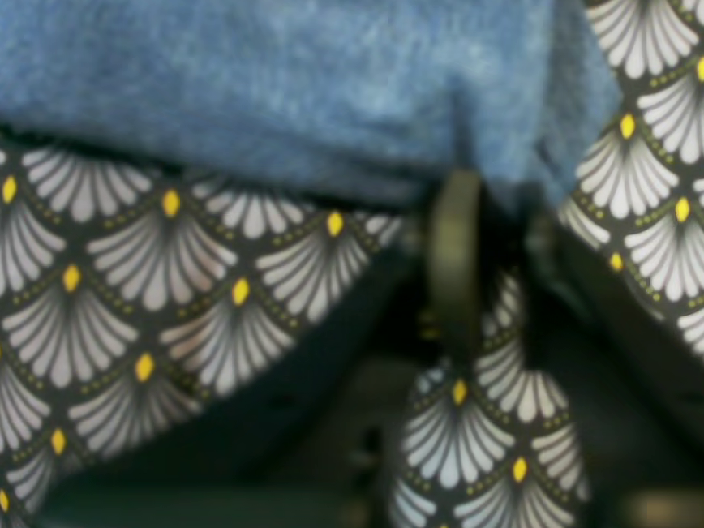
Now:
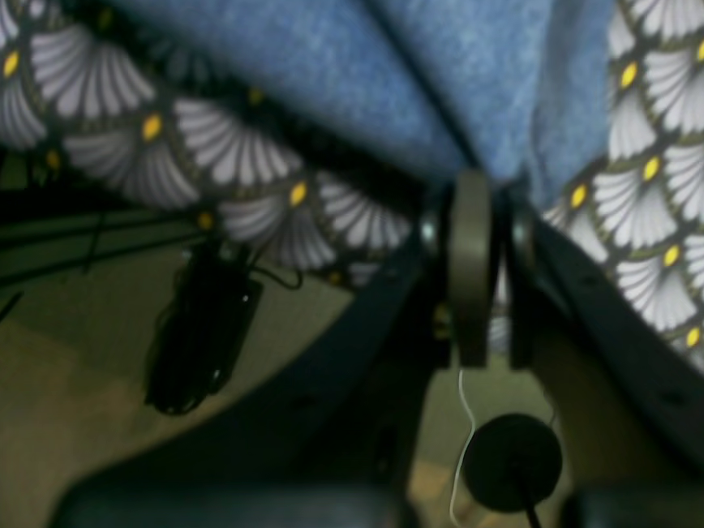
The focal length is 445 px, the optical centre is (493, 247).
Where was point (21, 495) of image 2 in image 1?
out of view
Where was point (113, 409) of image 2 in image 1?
out of view
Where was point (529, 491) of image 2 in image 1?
out of view
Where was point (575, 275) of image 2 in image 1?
on the gripper
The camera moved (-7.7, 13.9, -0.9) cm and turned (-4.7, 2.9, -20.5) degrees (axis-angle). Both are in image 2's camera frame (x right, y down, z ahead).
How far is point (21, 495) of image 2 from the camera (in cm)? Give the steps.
In image 1: out of view, so can't triangulate
Depth by eye ≈ 80.8 cm
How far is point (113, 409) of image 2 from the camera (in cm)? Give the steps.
In image 1: out of view, so can't triangulate
Depth by eye ≈ 81.5 cm
